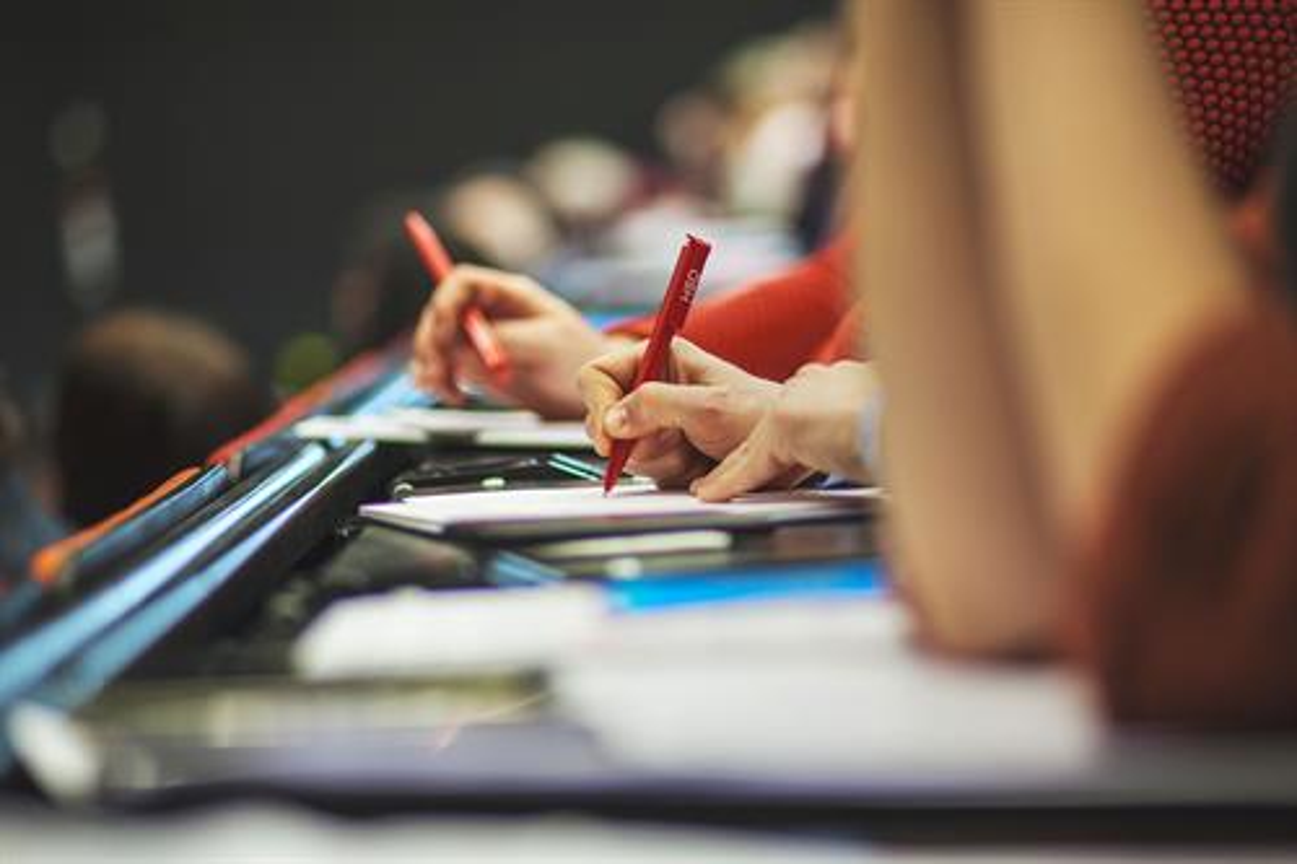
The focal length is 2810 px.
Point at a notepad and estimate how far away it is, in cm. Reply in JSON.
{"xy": [595, 504], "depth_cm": 140.4}
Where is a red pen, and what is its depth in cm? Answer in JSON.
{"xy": [662, 336], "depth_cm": 148.9}
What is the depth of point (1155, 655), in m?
1.053
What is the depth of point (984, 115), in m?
1.111
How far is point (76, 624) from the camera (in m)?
1.167
